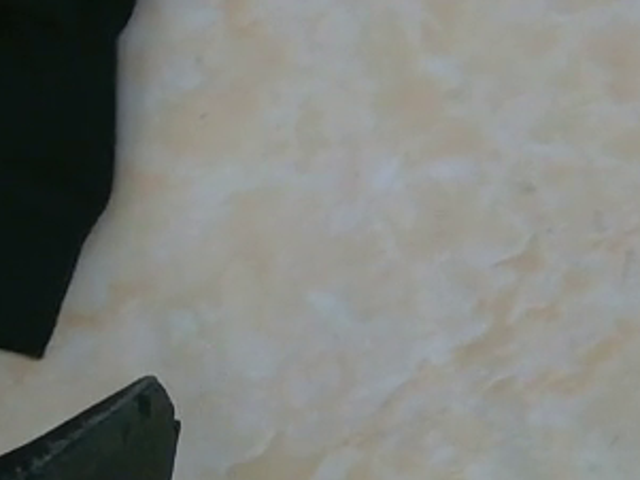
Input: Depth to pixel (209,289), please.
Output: 15.4 inches from the camera.
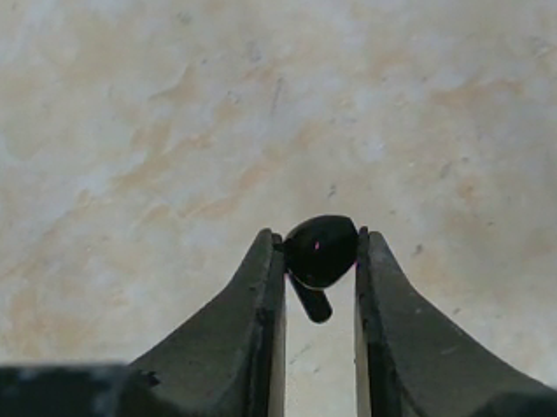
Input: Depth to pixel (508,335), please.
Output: 14.0 inches from the camera.
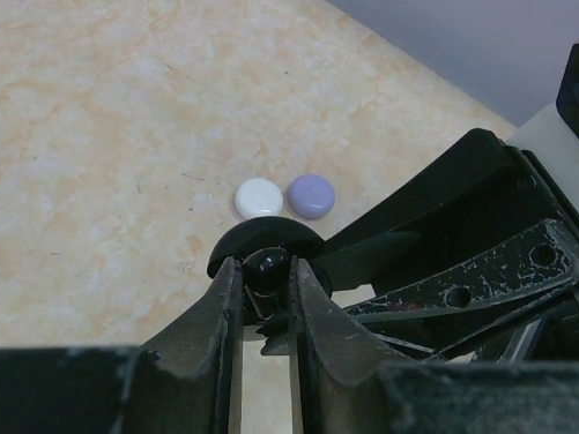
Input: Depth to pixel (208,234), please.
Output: 17.5 inches from the camera.
